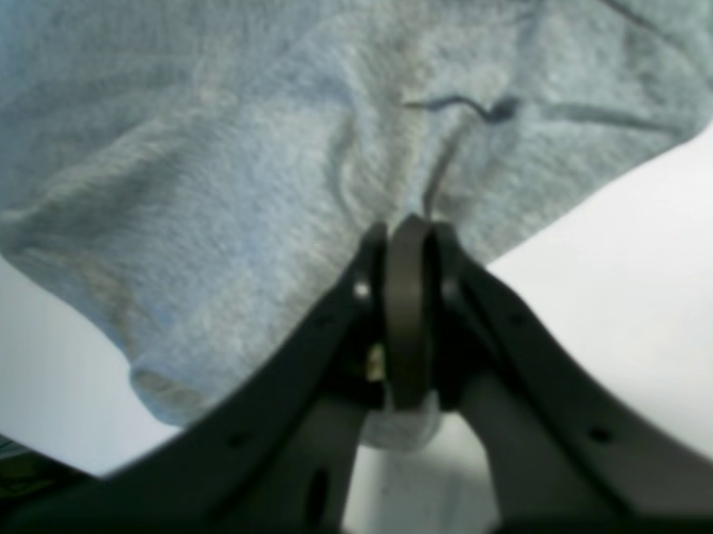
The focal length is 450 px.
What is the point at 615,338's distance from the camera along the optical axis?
0.100 meters

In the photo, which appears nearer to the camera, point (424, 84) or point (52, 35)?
point (424, 84)

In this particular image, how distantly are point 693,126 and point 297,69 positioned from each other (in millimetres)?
122

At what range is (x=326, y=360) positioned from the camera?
0.247 ft

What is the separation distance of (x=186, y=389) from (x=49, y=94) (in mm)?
182

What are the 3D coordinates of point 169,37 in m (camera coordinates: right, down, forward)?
(-0.076, -0.094, 0.198)

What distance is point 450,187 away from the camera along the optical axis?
0.126 meters

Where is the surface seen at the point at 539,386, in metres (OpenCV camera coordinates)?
(0.028, 0.018, 0.063)

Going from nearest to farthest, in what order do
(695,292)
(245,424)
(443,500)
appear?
(245,424), (695,292), (443,500)

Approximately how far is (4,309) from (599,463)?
0.966 feet

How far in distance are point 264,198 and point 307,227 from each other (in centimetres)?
2.3

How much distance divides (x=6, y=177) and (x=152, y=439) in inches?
6.80

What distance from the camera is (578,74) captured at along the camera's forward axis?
0.104 meters

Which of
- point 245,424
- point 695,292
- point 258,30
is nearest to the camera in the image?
point 245,424

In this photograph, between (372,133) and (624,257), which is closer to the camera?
(624,257)

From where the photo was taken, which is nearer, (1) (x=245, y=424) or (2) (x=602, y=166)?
(1) (x=245, y=424)

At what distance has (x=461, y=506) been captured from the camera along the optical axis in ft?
0.387

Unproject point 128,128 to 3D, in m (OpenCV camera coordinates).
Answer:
(-0.094, -0.058, 0.204)

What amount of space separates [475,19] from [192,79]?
114mm

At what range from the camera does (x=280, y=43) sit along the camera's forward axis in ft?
0.537

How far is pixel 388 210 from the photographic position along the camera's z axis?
13.5cm

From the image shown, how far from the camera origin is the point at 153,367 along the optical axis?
0.159m

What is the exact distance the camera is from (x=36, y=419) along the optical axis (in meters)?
0.236
